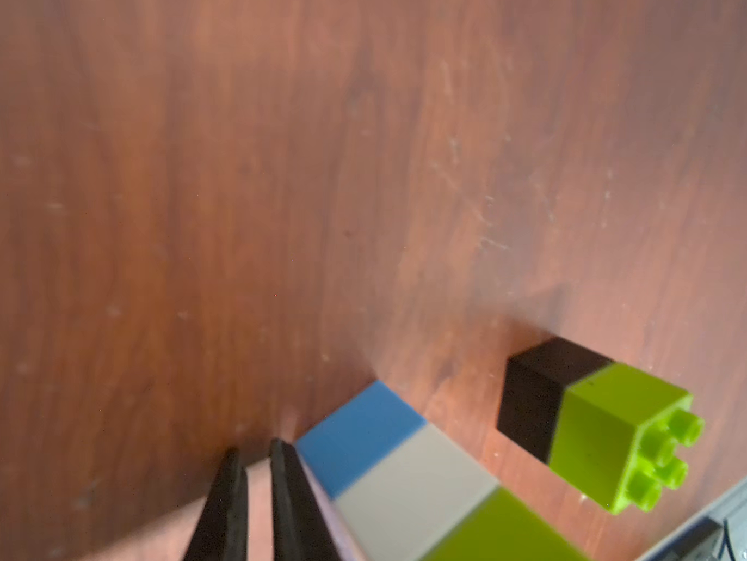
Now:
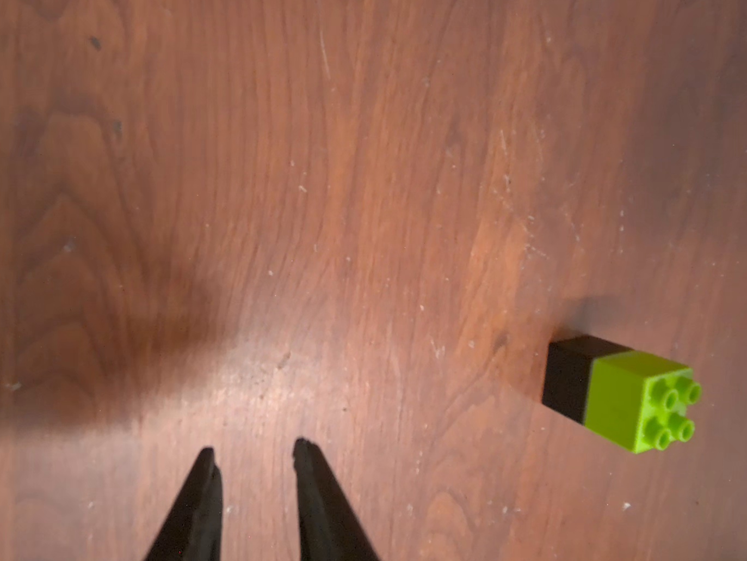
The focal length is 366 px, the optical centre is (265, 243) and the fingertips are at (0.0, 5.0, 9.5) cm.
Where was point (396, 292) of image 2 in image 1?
[280, 345]
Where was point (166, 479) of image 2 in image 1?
out of view
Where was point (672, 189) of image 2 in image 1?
[673, 132]
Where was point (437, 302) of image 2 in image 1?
[348, 344]
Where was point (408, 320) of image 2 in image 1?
[305, 379]
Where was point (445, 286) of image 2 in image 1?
[361, 320]
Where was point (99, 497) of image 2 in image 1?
out of view
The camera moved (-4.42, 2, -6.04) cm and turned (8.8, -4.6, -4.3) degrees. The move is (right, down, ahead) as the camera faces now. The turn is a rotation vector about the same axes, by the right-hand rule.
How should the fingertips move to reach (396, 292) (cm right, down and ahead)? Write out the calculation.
Match in image 1: (280, 345)
Lens distortion: small
Corrected for the turn = (280, 345) rotated by (-8.8, 4.6, 4.3) degrees = (301, 412)
Disparity in y = 412 - 292 = 120 px
Pixels from centre = 412 - 243 = 169 px
Depth = (focal length * move down - pixels from centre * move ahead) / disparity = (366 * 2 - 169 * (-6.04)) / 120 = (732 - (-1020.76)) / 120 = 1752.76 / 120 = 14.6 cm
Right of the camera = (x - centre x) * depth / focal length = (396 - 265) * 14.6 / 366 = 5.2 cm
Down from the camera = (y - centre y) * depth / focal length = (292 - 243) * 14.6 / 366 = 2.0 cm
From the fingertips = (right, down, depth) - fingertips = (5.2, 2.0, 14.6) - (0.0, 5.0, 9.5) = (5.2, -3.0, 5.1) cm
Between the fingers? no
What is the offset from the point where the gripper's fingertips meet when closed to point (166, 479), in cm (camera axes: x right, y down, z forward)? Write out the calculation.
Match in image 1: out of view, so can't triangulate
Depth by eye: about 12.8 cm
Right of the camera: about -3.5 cm
Down from the camera: about 7.7 cm
From the fingertips = (right, down, depth) - fingertips = (-3.5, 7.7, 12.8) - (0.0, 5.0, 9.5) = (-3.5, 2.7, 3.3) cm
Between the fingers? no
